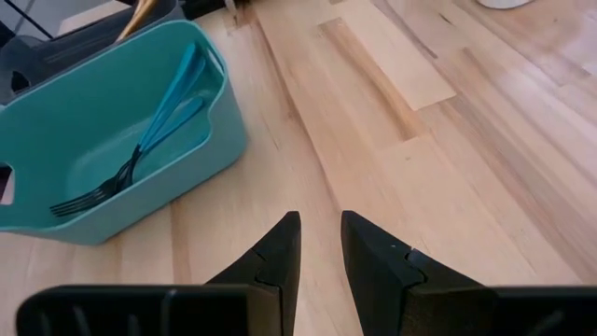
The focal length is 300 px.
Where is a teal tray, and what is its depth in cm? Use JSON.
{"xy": [122, 131], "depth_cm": 32.5}
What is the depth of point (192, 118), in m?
0.320
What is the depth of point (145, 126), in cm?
32.7
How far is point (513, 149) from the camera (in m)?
0.226
